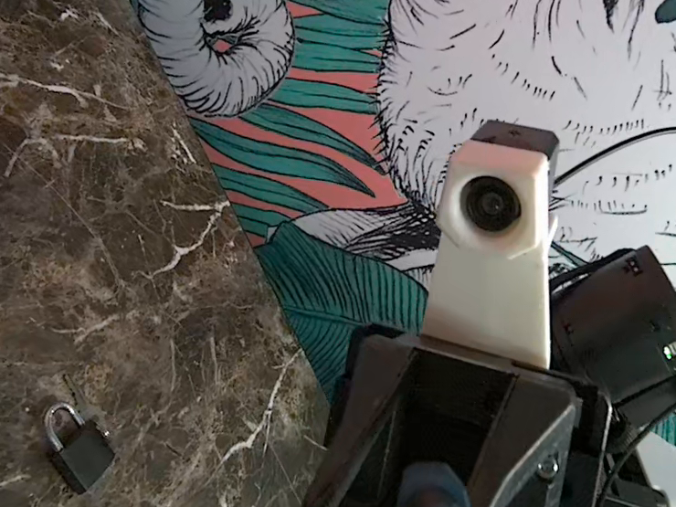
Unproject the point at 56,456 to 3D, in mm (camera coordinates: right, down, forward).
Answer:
(-162, 110, 409)

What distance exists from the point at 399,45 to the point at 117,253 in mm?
371

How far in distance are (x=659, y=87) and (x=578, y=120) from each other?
92 mm

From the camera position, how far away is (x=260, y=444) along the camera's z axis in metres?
0.594

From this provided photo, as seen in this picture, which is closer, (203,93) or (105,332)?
(105,332)

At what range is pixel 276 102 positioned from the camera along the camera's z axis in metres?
0.754

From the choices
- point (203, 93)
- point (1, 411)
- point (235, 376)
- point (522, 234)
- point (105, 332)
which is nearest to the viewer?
point (522, 234)

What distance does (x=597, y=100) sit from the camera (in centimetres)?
64.1

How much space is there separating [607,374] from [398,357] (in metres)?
0.115

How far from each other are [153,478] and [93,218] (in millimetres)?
190

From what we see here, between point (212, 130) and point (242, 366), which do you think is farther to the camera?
point (212, 130)

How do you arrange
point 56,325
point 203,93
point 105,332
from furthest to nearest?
point 203,93 > point 105,332 > point 56,325

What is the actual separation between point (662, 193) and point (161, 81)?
563 mm

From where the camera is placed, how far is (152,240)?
22.60 inches

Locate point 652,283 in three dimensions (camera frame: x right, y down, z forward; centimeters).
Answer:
(14.7, 1.3, 27.1)

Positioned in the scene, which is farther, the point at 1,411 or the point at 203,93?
the point at 203,93

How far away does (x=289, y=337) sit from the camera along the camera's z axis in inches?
28.11

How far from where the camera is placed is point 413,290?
0.756m

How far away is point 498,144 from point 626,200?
1.728ft

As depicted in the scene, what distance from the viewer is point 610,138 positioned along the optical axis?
2.117 ft

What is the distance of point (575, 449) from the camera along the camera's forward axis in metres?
0.216

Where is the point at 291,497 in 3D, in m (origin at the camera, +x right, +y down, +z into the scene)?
(-0.037, 0.208, 0.606)

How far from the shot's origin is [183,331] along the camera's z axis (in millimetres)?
561
